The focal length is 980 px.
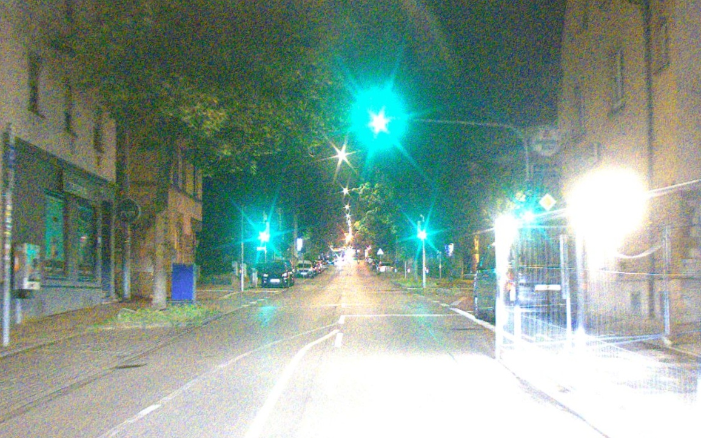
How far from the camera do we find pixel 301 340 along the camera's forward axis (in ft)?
61.9

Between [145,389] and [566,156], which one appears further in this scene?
[566,156]

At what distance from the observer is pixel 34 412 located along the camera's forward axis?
35.1 feet

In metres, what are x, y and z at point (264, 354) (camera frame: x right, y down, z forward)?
(-1.43, 2.16, 16.33)

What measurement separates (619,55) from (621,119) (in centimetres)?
178

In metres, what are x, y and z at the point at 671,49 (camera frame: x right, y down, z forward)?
(7.03, -3.54, 21.41)

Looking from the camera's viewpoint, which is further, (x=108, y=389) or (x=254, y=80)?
(x=254, y=80)

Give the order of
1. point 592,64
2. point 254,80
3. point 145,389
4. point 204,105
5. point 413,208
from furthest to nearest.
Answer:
point 413,208, point 592,64, point 254,80, point 204,105, point 145,389

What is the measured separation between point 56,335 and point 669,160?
1370 centimetres

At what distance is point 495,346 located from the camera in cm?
1706

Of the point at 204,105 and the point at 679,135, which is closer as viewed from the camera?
the point at 679,135

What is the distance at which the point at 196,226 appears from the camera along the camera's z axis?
53465 millimetres

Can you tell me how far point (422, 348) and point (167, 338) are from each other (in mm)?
6488

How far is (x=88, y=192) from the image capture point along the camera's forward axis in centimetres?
2916

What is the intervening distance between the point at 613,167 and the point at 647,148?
10.0 feet

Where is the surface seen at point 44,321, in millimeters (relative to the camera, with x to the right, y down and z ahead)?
(-7516, 2424, 24216)

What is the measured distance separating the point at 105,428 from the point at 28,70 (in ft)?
55.2

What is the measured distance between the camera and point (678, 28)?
69.0ft

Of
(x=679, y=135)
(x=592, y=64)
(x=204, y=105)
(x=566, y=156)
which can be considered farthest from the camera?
(x=566, y=156)

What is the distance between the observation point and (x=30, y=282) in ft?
74.6

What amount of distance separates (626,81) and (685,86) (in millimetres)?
3857

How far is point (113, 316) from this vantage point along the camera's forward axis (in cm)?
2732

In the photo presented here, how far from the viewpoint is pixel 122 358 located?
1672 centimetres
